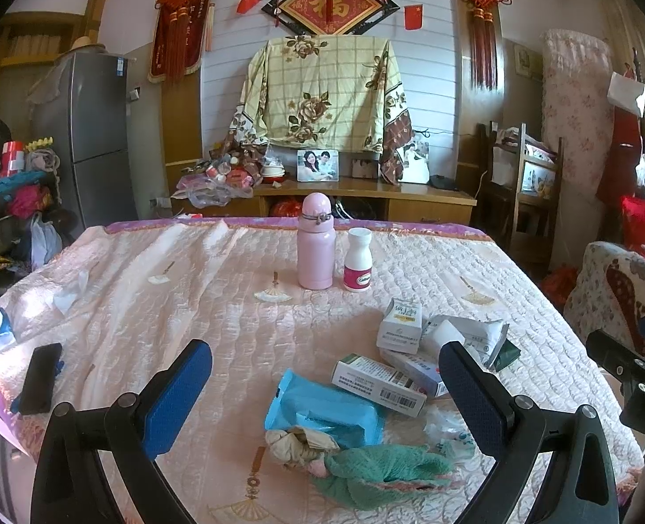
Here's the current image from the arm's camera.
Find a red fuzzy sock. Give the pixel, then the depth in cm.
no red fuzzy sock visible
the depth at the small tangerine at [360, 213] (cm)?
can't see any small tangerine
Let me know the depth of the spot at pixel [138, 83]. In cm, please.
approximately 142.0 centimeters
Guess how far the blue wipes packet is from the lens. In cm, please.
approximately 24.0 centimeters
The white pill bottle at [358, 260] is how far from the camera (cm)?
approximately 45.8 centimeters
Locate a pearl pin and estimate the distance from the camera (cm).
not in this picture
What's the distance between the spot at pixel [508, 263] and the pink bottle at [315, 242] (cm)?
approximately 51.4 centimeters
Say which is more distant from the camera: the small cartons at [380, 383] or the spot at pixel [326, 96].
the spot at pixel [326, 96]
